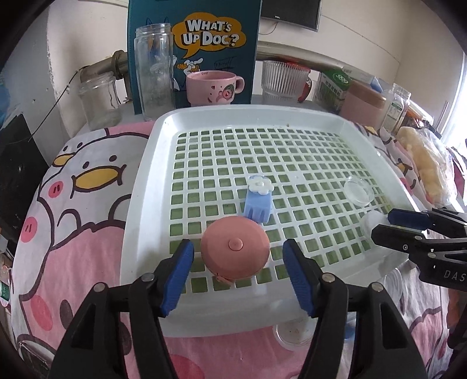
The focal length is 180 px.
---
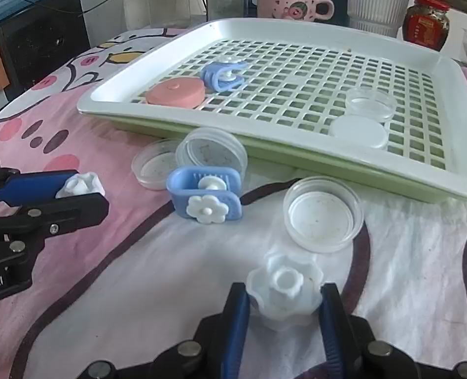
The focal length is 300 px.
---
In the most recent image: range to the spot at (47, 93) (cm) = 32.9
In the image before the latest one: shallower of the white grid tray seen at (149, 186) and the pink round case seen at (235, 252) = pink round case
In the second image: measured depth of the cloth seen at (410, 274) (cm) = 12.3
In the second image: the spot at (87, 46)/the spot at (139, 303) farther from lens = spot at (87, 46)
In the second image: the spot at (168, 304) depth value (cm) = 12.4
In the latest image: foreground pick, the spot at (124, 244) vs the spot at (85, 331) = spot at (85, 331)
